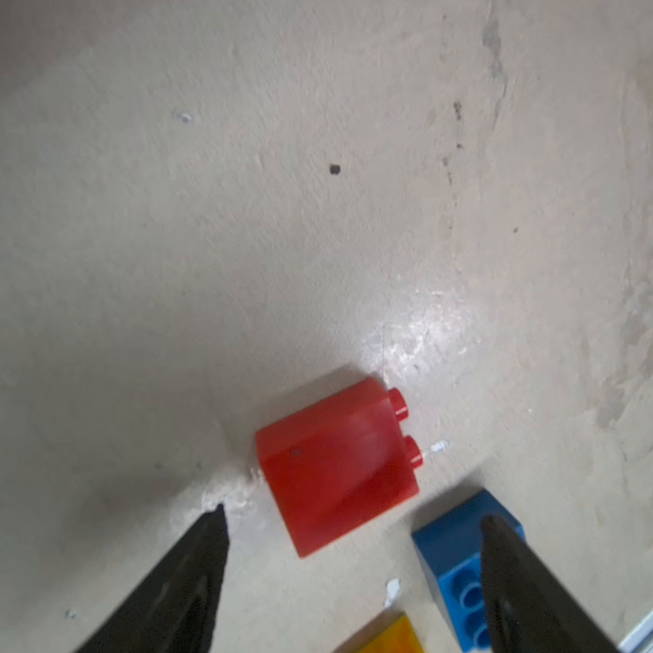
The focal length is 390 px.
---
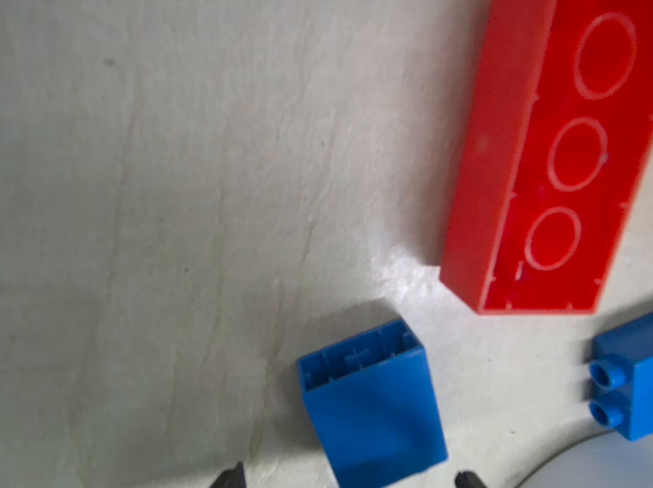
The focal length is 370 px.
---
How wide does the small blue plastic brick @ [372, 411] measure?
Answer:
32 millimetres
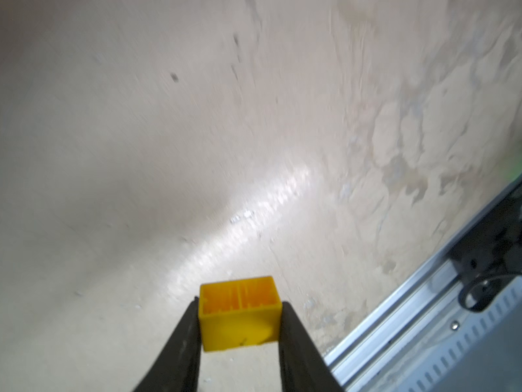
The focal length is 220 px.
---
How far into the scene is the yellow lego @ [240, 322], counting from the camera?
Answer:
81 millimetres
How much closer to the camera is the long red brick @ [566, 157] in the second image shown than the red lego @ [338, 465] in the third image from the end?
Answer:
29 millimetres
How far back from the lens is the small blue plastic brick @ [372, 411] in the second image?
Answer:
93 millimetres
